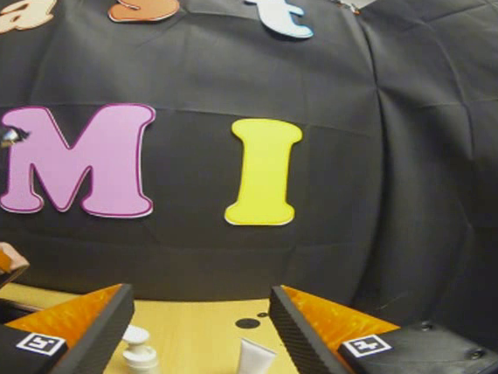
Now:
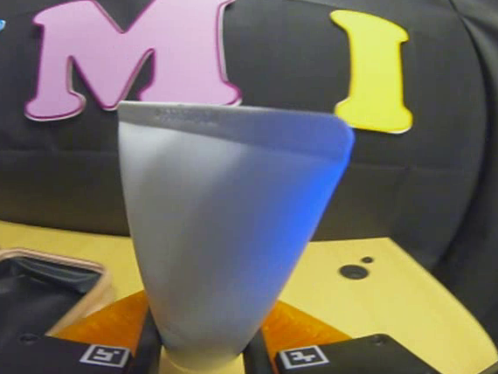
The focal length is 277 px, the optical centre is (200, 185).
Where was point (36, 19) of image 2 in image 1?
[4, 120]
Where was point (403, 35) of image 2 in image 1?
[297, 135]
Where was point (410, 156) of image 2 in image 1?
[295, 239]
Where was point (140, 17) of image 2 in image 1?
[81, 135]
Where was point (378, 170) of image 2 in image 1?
[267, 252]
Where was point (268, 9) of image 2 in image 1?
[182, 123]
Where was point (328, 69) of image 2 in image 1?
[225, 177]
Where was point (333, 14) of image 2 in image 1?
[235, 125]
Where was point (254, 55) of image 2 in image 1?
[165, 171]
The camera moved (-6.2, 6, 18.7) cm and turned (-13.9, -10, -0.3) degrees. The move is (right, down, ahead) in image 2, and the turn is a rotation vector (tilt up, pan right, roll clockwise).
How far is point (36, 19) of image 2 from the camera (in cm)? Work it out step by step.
Match in image 1: (4, 120)
Lens distortion: too large to triangulate
Depth ≈ 39.3 cm
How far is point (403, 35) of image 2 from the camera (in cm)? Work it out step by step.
Match in image 1: (297, 135)
Lens distortion: too large to triangulate
Depth ≈ 37.3 cm
